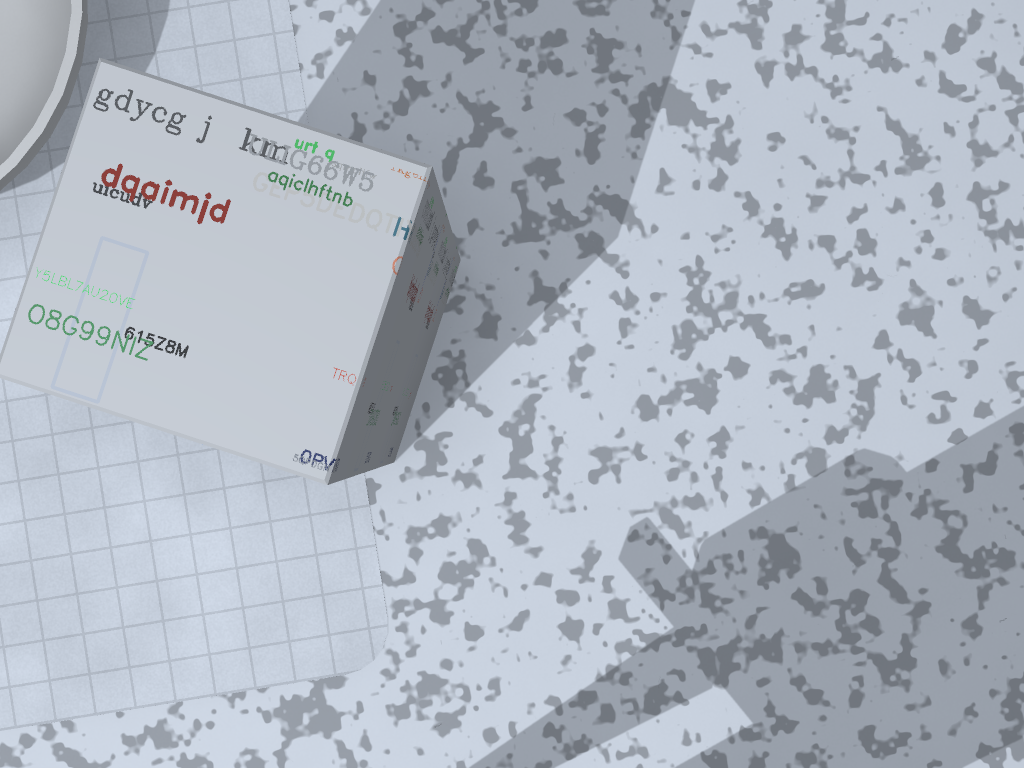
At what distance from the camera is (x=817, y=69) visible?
0.504 m

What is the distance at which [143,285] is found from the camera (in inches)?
12.45

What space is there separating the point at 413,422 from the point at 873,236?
0.155 metres

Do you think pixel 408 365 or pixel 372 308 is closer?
pixel 372 308

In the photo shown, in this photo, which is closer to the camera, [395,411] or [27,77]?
[395,411]

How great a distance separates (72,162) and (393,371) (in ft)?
0.322

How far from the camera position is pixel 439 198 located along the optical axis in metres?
0.357

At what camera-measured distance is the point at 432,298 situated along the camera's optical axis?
43.4 cm

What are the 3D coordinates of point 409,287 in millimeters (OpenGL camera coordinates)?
(-23, 21, -354)

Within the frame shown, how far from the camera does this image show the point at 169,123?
0.317 meters

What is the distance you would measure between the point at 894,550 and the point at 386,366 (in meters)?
0.210

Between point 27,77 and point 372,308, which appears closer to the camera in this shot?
point 372,308

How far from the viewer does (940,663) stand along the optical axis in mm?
499

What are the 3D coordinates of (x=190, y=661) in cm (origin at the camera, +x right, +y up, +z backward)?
(-9.9, -8.6, -49.9)

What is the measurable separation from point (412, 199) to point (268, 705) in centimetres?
23.4

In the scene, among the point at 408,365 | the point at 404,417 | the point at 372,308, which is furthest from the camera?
the point at 404,417

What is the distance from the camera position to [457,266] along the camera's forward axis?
49.5 cm

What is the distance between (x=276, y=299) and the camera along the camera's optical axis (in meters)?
0.316

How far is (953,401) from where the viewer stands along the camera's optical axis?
1.645 ft

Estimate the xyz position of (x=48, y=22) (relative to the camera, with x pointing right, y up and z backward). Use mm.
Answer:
(-141, 110, -489)

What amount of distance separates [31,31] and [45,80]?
0.020 meters

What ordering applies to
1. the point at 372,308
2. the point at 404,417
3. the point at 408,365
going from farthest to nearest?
the point at 404,417 > the point at 408,365 > the point at 372,308

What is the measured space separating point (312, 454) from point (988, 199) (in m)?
0.275
